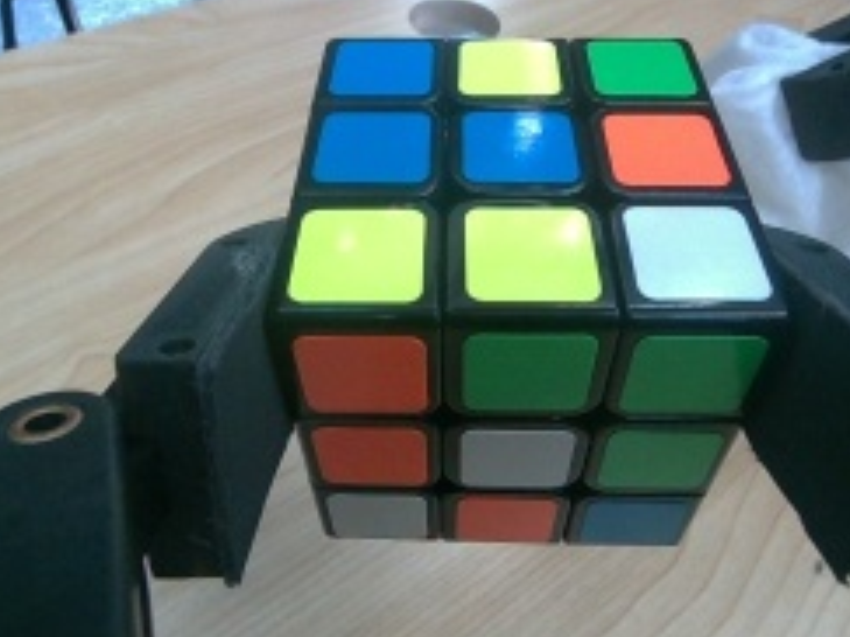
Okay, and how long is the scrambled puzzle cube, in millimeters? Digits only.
69
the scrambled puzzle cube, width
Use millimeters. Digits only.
49
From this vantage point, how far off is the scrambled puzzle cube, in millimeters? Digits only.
76
